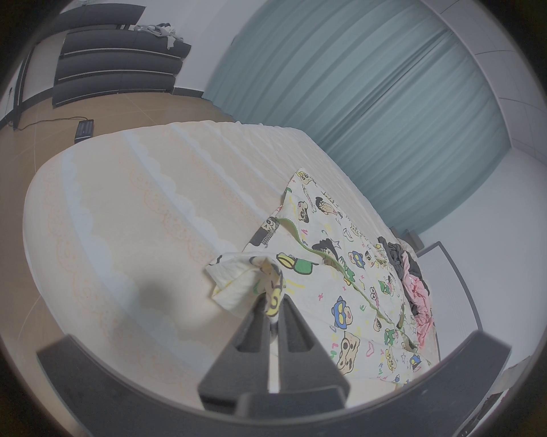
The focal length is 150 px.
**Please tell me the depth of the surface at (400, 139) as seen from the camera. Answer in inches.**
42.5 in

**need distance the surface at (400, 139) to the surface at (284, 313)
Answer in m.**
1.839 m

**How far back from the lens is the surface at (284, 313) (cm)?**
6.9 cm

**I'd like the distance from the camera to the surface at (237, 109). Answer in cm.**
146.9 cm

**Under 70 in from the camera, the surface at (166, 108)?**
yes

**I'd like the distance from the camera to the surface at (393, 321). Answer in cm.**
22.8 cm

